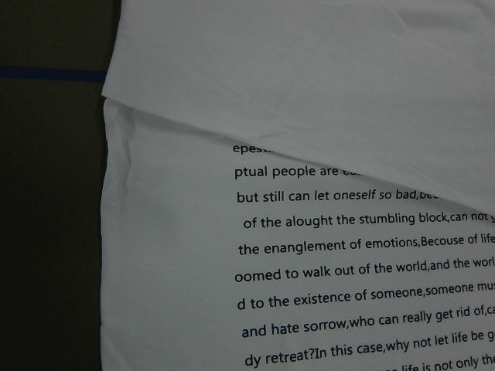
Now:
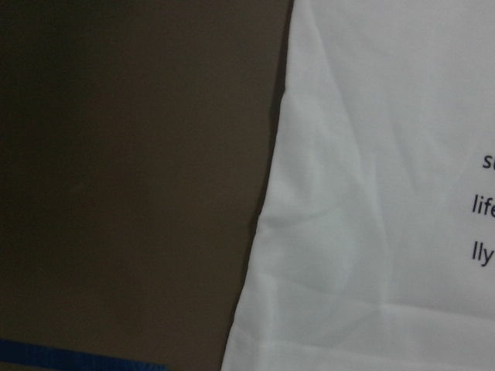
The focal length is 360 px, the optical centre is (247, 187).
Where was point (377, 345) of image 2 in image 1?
out of view
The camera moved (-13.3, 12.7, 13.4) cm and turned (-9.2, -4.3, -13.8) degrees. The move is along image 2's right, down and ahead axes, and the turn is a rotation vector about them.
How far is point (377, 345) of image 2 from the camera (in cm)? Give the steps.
Match in image 1: out of view, so can't triangulate
Estimated depth ≈ 17.3 cm
